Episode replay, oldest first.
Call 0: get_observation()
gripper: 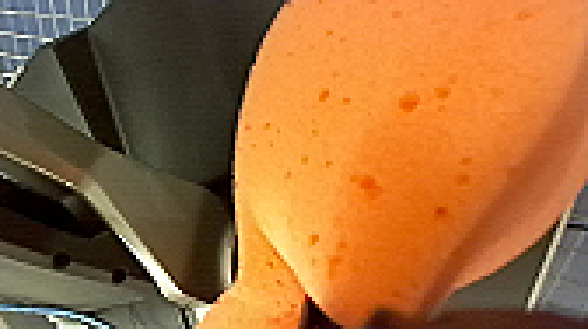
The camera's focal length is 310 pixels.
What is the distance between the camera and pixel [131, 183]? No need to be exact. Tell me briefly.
204 mm from the camera.
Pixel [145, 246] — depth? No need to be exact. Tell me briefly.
195 mm from the camera.
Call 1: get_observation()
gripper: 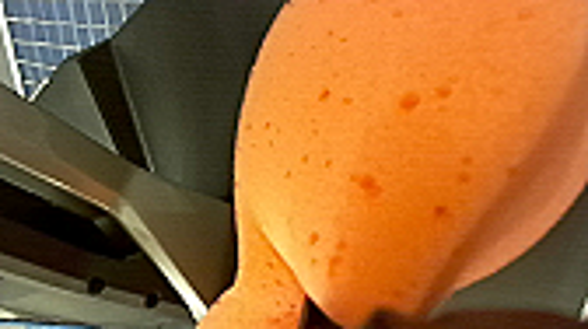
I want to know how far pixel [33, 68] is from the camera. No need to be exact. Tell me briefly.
Around 814 mm.
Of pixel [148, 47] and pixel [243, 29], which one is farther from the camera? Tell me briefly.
Looks like pixel [148, 47].
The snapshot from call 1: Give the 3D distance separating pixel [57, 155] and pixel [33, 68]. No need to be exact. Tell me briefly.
Looks like 896 mm.
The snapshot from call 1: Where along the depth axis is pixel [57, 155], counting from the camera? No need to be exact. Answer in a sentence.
Its depth is about 162 mm.
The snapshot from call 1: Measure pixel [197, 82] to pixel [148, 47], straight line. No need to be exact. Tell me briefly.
Around 86 mm, point to point.
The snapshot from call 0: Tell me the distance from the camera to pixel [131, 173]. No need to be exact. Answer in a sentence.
Pixel [131, 173] sits about 207 mm away.
